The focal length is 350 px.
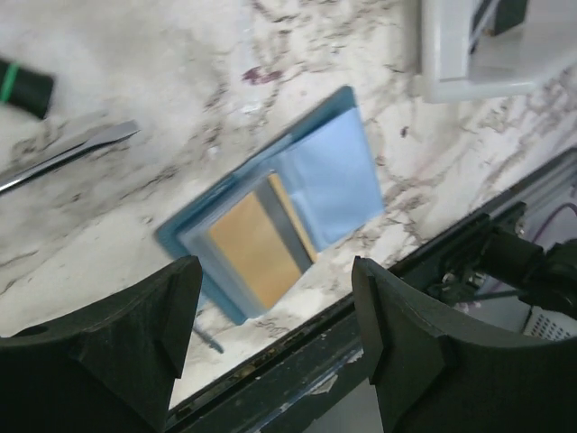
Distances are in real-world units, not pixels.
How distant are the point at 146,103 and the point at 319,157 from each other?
11.1 centimetres

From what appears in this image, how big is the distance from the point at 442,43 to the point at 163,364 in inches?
9.89

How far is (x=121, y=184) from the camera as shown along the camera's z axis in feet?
0.58

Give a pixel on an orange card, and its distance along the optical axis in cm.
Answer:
[257,248], 22.7 cm

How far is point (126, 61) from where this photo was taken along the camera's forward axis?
6.19 inches

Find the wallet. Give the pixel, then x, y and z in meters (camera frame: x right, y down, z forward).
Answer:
(311, 180), at (0.013, -0.027, 0.240)

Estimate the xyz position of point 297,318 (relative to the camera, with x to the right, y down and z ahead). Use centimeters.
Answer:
(0.6, 8.5, 30.7)

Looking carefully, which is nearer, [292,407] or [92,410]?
[92,410]

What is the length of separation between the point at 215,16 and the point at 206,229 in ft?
0.36

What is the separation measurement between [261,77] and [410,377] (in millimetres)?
171

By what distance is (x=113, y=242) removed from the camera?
7.28 inches

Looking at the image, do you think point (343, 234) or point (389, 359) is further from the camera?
point (343, 234)

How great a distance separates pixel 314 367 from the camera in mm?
354

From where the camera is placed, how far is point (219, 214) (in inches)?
7.87

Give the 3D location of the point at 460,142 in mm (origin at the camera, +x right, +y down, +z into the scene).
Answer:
(171, -79, 355)

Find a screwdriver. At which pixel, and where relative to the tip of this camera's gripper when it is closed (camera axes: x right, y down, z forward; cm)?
[73,149], offset (-8.3, -4.8, -0.5)

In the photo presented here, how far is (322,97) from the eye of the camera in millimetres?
231

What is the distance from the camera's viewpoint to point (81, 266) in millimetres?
180

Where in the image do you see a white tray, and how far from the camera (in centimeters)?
(442, 54), 23.9 centimeters

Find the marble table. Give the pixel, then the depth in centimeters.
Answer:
(136, 54), 15.9 centimeters

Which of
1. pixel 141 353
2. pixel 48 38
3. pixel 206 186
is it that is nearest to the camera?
pixel 141 353

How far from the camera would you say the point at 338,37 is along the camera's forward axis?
21.9 cm
